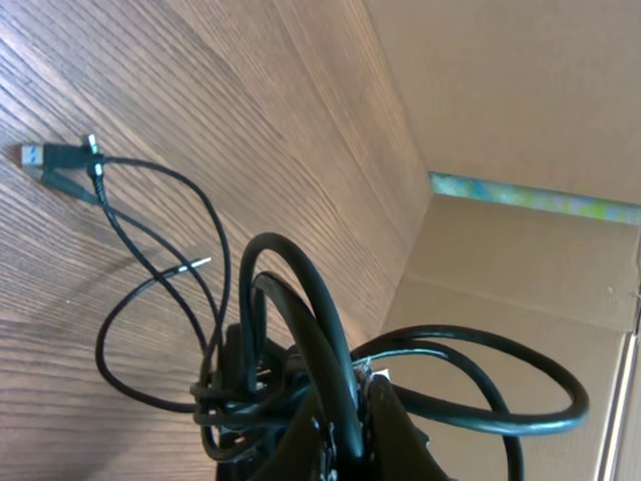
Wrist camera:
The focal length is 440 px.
Q1. From where this photo was taken, how far away is the surface at (341, 242)? Report lengths in mm.
A1. 684 mm

Q2. Is the surface at (378, 266) more than 300 mm from where the picture was taken? Write 1 for yes and 0 for no.
A2. 1

Q3. Is it the case that the surface at (123, 444) is closer to the camera than the surface at (24, 201)? Write 1 for yes and 0 for no.
A3. 0

Q4. quick q: the surface at (70, 132) farther from cam than the surface at (614, 68)? Write 1 for yes and 0 for no.
A4. 0

Q5. Tell me how far it is between the surface at (301, 103) and the surface at (341, 242). Report lengths in mm.
A5. 231 mm

Q6. How far into the scene is the surface at (301, 103), counting from the camera? Report lengths in mm.
A6. 541 mm

